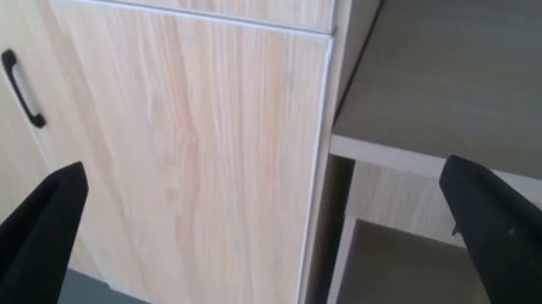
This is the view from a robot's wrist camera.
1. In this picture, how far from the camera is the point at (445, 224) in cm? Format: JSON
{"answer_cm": 52}
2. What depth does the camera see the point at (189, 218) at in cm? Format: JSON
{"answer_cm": 70}
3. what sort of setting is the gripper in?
it's in front of some furniture with a closed cupboard and open shelves.
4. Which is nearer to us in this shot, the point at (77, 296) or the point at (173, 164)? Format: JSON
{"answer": "point at (173, 164)"}
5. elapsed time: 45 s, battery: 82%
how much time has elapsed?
45 seconds have elapsed.
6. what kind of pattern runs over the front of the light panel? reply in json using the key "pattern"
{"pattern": "streaky grain"}
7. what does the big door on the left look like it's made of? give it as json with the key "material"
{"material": "wood or wood-look laminate"}
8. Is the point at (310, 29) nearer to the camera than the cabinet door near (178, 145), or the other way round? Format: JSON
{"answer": "point at (310, 29)"}
